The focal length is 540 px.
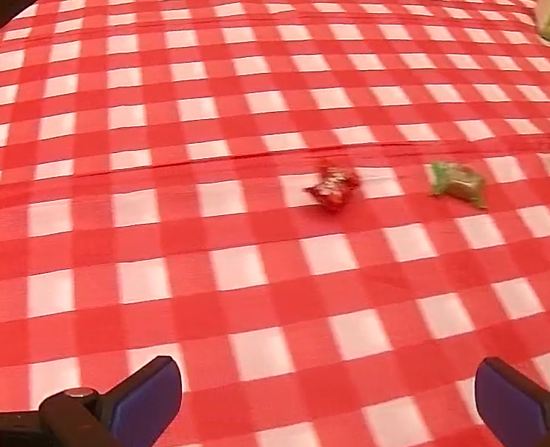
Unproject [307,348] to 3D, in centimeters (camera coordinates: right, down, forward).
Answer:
(1.7, 6.7, 28.3)

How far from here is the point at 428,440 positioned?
0.249 m

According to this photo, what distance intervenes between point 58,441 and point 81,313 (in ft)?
0.700

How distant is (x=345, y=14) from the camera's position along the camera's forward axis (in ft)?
1.796

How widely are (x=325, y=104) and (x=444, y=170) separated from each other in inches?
4.49

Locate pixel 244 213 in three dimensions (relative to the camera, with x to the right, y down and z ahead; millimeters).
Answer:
(-20, -6, 341)

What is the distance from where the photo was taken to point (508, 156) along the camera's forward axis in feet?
1.335

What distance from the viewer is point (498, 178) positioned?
39.0cm

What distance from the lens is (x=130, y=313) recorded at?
0.939 feet

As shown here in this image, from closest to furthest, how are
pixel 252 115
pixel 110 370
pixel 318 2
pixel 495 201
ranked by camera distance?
pixel 110 370
pixel 495 201
pixel 252 115
pixel 318 2

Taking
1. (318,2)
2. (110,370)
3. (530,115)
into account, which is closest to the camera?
(110,370)

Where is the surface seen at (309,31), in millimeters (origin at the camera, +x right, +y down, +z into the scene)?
(32, -192, 516)

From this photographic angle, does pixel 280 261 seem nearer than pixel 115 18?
Yes

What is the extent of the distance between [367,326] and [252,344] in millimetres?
65

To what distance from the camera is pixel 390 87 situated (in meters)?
0.462

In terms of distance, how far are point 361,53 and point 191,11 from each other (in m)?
0.182

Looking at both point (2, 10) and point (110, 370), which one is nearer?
point (110, 370)

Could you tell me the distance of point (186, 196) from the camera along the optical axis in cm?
34.6

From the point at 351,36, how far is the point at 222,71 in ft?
0.492

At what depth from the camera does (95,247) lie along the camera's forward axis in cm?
31.3

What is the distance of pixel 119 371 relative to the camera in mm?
263

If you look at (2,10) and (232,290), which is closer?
(232,290)

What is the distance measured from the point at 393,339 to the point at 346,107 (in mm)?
214
